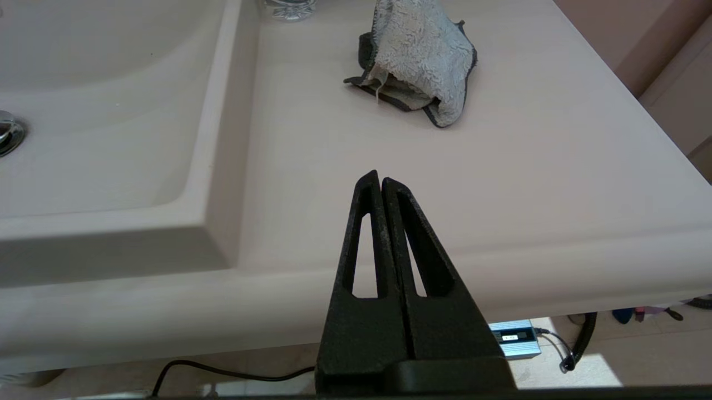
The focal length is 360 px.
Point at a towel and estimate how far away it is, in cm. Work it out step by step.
Position in the image: (420, 55)
Edge pixels: (368, 32), (468, 78)
Apparent size = √((468 − 368)² + (78 − 32)²) = 110 px
True size ≈ 9.5 cm
Depth = focal length × true size / apparent size = 360 × 9.5 / 110 = 31.1 cm
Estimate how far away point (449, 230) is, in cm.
25.8
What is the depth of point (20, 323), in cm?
21.7
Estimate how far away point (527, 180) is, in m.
0.283
